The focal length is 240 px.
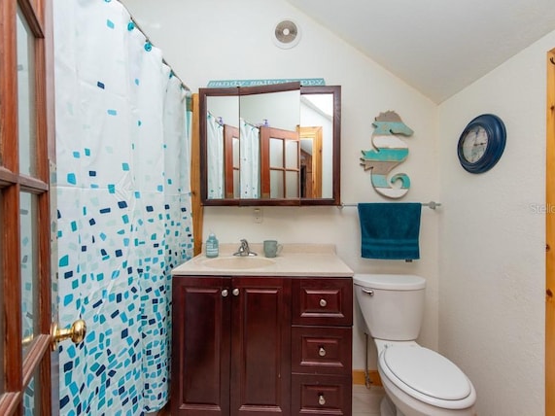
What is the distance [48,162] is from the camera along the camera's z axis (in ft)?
1.69

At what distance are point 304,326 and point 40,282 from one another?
1.02 meters

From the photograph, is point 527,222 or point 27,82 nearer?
point 27,82

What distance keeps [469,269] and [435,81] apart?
1.12 m

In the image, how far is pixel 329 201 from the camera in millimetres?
1520

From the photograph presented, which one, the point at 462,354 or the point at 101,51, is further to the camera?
the point at 462,354

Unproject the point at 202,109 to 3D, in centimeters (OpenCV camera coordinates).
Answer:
(-49, -64, 153)

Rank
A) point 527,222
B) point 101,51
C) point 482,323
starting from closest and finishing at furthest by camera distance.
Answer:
point 101,51, point 527,222, point 482,323

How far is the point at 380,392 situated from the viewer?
150 cm

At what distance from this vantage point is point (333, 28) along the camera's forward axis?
154 centimetres

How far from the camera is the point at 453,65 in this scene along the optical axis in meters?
1.27

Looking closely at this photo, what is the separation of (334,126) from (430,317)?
1418 millimetres

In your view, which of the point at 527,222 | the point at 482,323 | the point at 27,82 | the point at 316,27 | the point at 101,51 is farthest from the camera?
the point at 316,27

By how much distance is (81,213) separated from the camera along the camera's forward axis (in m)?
0.77

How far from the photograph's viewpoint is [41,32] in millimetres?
492

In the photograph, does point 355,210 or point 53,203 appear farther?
point 355,210

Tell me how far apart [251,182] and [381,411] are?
5.02 feet

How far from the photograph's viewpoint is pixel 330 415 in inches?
45.3

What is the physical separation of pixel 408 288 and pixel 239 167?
1239 mm

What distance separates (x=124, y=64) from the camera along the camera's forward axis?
2.99ft

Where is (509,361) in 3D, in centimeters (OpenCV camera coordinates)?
(104, 69, 107)

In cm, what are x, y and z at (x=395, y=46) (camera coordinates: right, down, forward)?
(68, -94, 138)

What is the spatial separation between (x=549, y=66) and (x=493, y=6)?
1.07 ft
